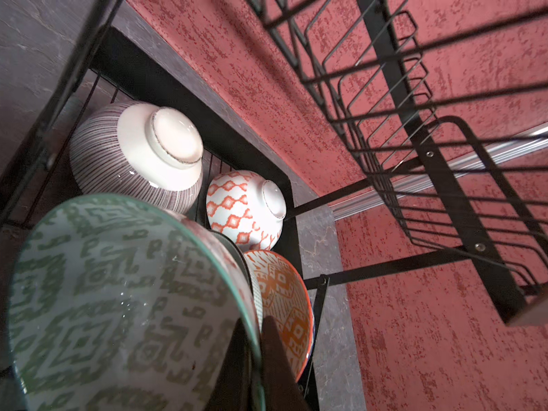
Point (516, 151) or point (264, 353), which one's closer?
I'd say point (264, 353).

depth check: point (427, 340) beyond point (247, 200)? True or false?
True

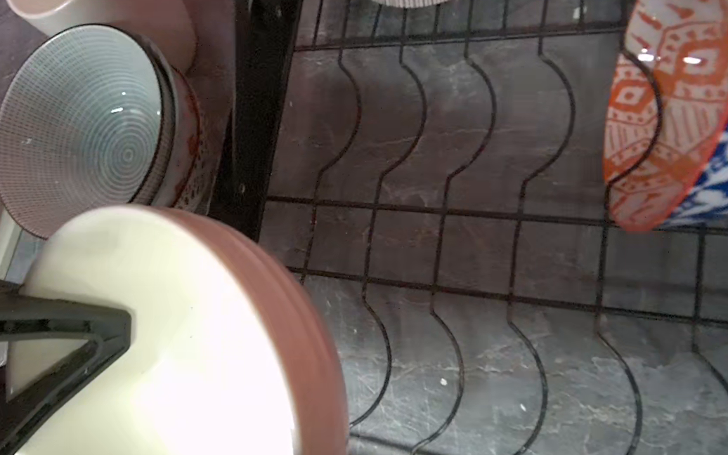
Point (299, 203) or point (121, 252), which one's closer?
I'd say point (121, 252).

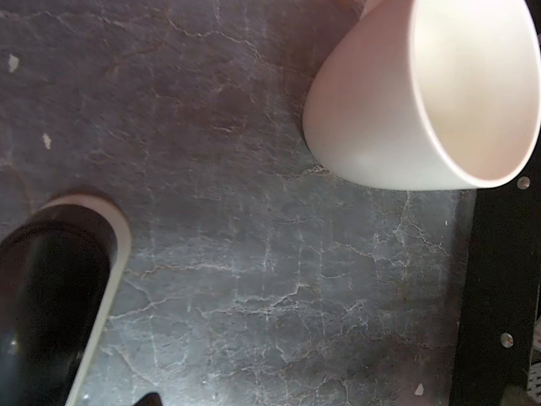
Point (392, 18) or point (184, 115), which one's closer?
I'd say point (392, 18).

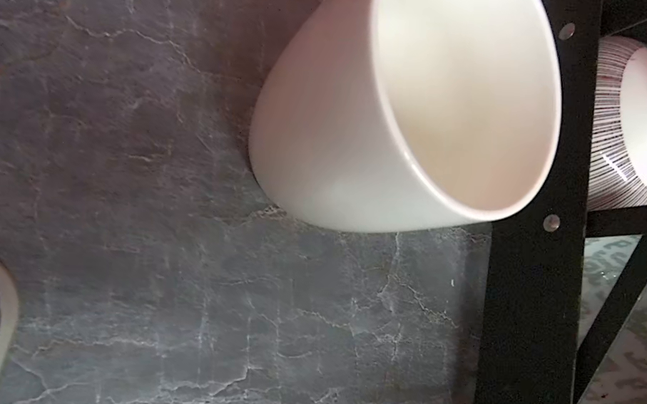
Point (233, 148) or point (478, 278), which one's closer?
I'd say point (233, 148).

